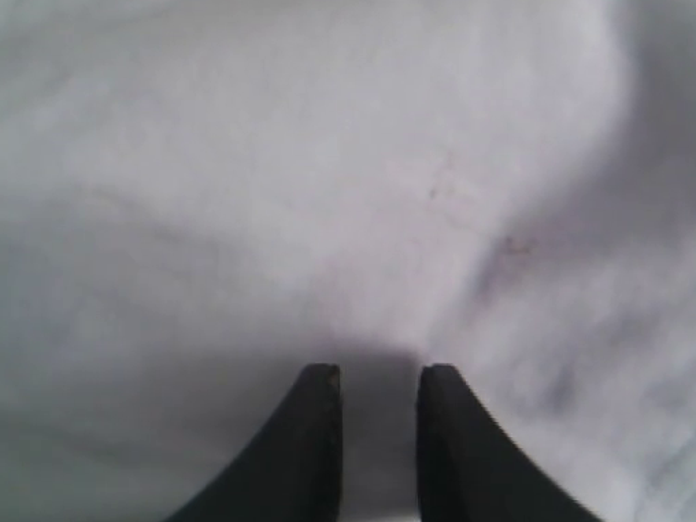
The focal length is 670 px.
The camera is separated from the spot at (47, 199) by 12.0 centimeters.
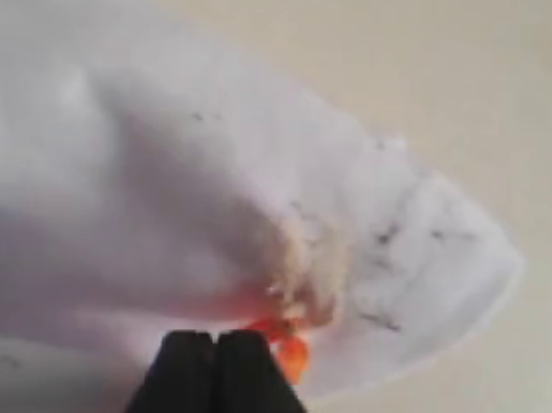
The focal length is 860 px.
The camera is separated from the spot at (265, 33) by 17.5 centimeters.
